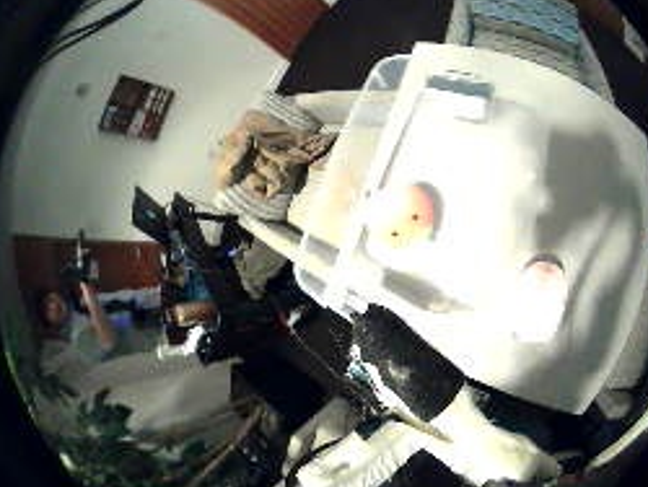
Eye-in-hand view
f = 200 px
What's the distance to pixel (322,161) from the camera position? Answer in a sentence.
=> Relative to the camera, pixel (322,161) sits at a depth of 0.967 meters.
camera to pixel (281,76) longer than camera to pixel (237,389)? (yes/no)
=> yes
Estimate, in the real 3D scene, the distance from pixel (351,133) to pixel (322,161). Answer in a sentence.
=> The distance from pixel (351,133) to pixel (322,161) is 0.716 meters.
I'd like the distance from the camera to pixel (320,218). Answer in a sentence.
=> Looking through the camera, pixel (320,218) is about 0.325 meters away.
